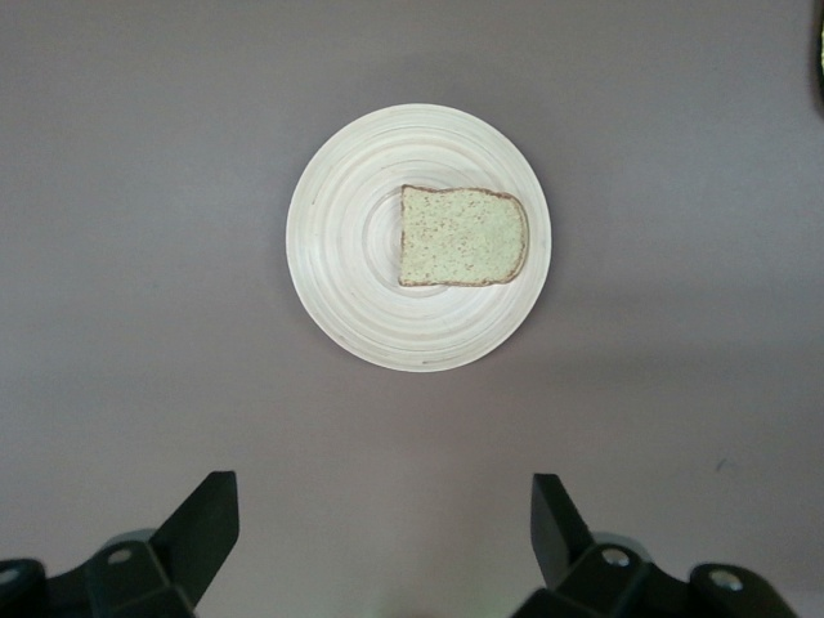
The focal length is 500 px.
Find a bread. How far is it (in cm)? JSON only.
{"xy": [465, 237], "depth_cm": 56.8}
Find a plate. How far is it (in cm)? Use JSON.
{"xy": [344, 211], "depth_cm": 59.2}
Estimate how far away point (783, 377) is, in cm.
60.0
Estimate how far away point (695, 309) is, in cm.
59.5
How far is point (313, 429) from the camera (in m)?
0.651
